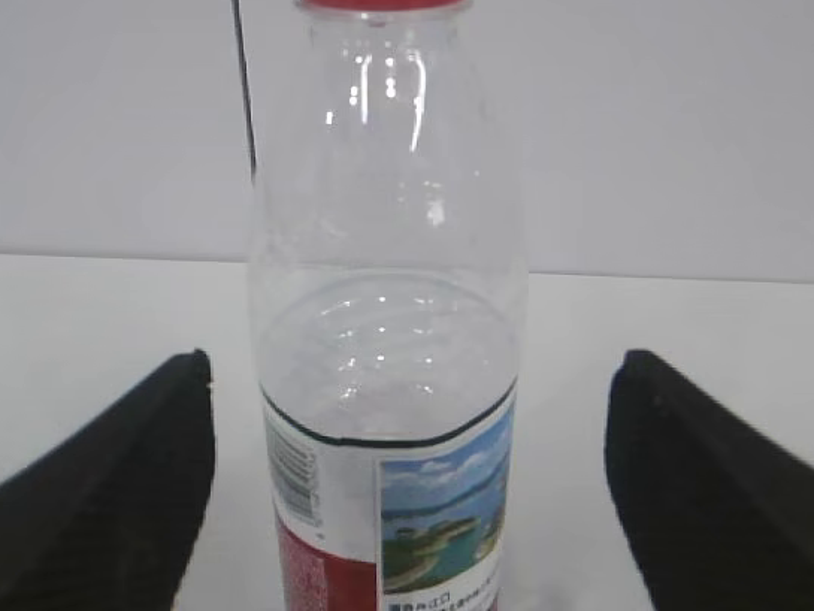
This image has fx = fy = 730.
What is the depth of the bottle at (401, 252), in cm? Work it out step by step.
Physical size ~ 16.6 cm
Edges: (251, 252), (522, 252)
Size in the image = 522 - 251 = 271 px
Depth = focal length * physical size / size in the image = 730 * 16.6 / 271 = 44.7 cm
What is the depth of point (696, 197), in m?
0.417
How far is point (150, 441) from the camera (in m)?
0.090
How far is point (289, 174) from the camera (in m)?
0.425
